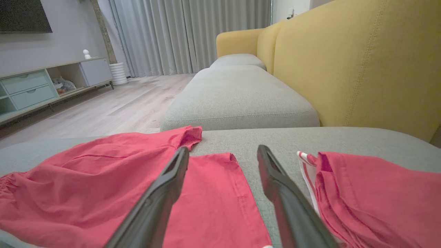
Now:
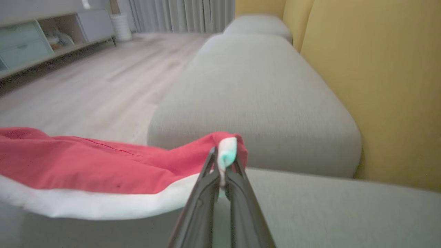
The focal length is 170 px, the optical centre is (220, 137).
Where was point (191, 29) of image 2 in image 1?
[180, 71]
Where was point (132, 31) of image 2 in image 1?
[127, 76]
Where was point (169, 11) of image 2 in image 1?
[160, 58]
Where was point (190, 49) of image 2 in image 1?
[181, 85]
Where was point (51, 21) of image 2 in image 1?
[56, 71]
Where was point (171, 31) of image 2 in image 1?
[162, 74]
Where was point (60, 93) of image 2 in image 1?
[66, 128]
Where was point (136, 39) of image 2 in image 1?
[131, 82]
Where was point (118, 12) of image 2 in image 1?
[115, 61]
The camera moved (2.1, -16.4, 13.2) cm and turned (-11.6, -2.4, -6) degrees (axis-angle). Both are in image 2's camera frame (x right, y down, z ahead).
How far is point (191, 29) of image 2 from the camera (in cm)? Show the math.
Same point in image 1: (180, 71)
Lens distortion: small
Without the rotation = (180, 71) rotated by (11.6, 2.4, 6) degrees = (193, 24)
Disparity in y = 24 - 29 = -5 px, too small to triangulate
Depth ≈ 308.6 cm
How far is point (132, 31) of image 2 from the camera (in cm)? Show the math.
Same point in image 1: (127, 76)
Lens distortion: small
Without the rotation = (127, 76) rotated by (11.6, 2.4, 6) degrees = (136, 25)
Disparity in y = 25 - 31 = -6 px, too small to triangulate
Depth ≈ 315.6 cm
